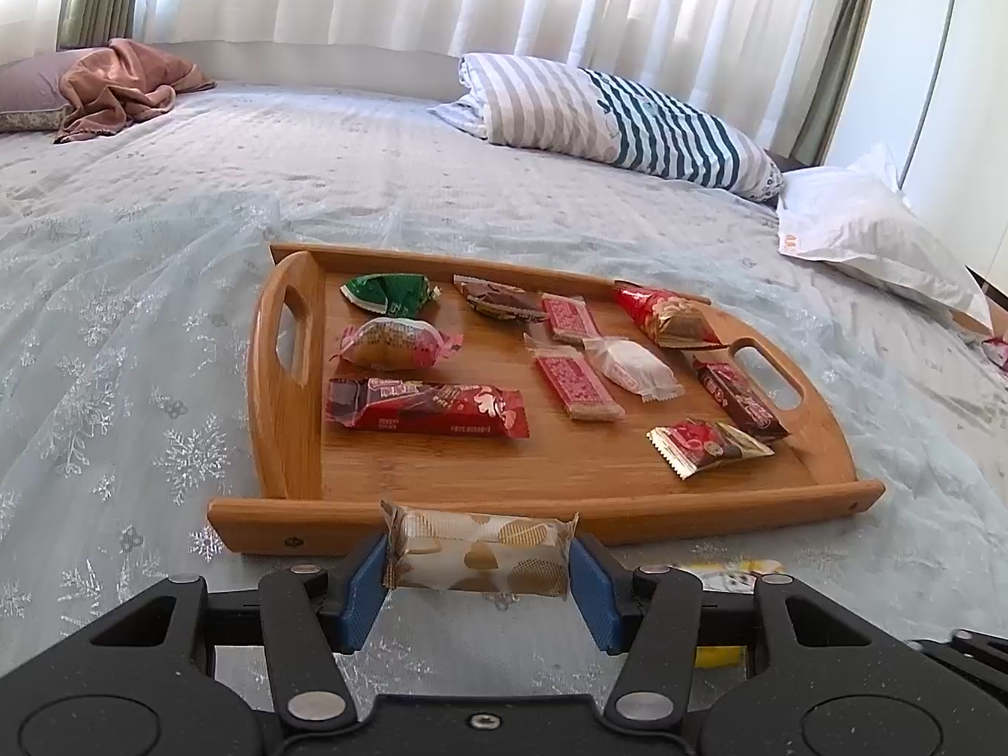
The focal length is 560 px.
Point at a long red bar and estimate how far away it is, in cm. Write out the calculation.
Location: (428, 407)
Edges: (326, 401), (524, 412)
Apparent size = √((524 - 326)² + (412 - 401)²) = 198 px
Physical size ≈ 9.7 cm
Depth = focal length × physical size / apparent size = 560 × 9.7 / 198 = 27.4 cm
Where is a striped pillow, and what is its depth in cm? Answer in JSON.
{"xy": [608, 124], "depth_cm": 112.2}
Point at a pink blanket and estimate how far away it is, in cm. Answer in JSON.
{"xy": [121, 87], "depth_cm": 76.2}
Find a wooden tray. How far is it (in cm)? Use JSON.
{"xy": [637, 518], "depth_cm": 23.0}
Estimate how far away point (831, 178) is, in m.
1.16
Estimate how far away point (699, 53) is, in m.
1.42
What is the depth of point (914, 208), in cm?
113.2
